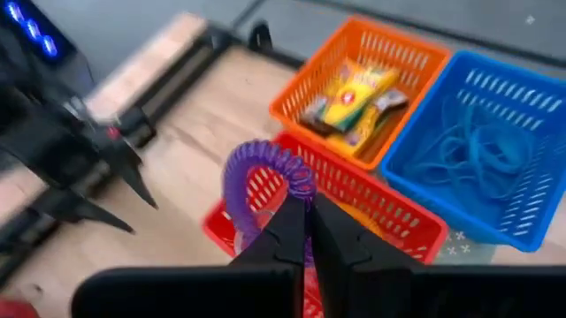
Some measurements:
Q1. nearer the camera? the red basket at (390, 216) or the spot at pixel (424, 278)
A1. the spot at pixel (424, 278)

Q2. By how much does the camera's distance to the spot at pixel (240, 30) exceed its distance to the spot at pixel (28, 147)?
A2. 0.344m

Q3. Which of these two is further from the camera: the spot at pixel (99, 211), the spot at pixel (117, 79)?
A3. the spot at pixel (117, 79)

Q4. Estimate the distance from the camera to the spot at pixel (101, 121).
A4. 0.577m

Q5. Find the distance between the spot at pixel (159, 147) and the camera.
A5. 0.529m

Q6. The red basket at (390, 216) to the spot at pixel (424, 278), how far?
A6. 0.219m

